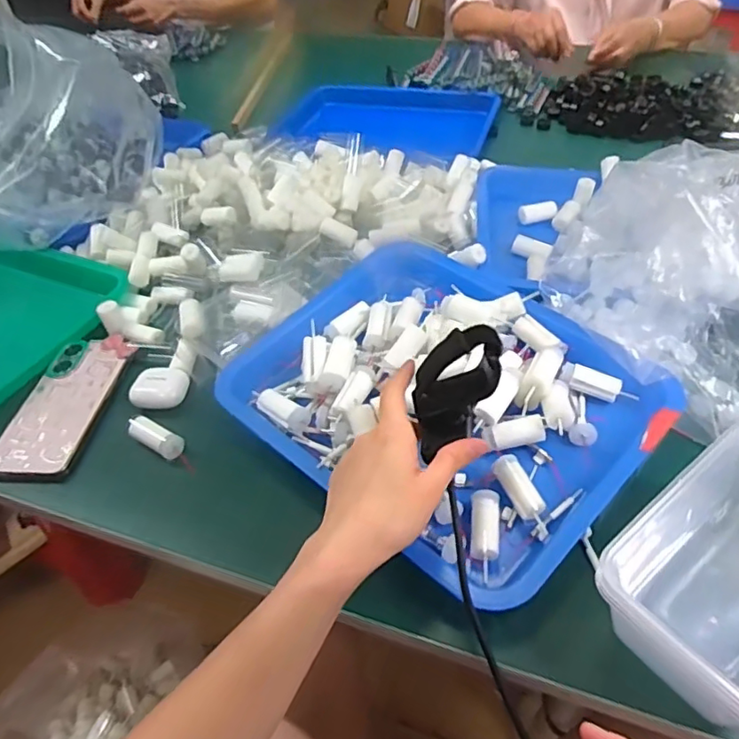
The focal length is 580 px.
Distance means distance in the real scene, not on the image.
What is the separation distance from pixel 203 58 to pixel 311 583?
52.26 inches

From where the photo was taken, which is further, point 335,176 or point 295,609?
point 335,176

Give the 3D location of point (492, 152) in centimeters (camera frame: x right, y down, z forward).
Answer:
(18.9, -33.1, 89.1)

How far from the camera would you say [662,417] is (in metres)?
0.44

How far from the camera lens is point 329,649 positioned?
602mm

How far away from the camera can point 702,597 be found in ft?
1.19

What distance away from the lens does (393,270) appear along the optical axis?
0.59m

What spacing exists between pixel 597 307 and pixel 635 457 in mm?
187

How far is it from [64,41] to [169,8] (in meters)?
0.86

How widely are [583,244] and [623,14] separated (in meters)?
0.92

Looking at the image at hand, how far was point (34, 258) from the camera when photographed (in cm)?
82.7

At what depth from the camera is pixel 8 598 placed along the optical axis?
117.6 centimetres

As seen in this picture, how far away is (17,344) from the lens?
0.85 m

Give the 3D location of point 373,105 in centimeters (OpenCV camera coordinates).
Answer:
(0.9, -44.5, 99.7)

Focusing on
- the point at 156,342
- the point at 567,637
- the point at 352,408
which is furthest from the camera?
the point at 156,342

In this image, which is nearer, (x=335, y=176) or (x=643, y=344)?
(x=643, y=344)

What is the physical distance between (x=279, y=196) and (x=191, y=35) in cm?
90.2

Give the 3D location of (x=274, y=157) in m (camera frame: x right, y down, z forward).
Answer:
(-0.125, -0.280, 0.787)

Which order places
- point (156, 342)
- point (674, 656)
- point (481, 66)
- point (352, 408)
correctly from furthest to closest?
point (481, 66) → point (156, 342) → point (352, 408) → point (674, 656)

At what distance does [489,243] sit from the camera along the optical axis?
24.64 inches

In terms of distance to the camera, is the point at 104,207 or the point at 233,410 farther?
the point at 104,207

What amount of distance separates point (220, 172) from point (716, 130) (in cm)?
71.2

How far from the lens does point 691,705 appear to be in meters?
0.33
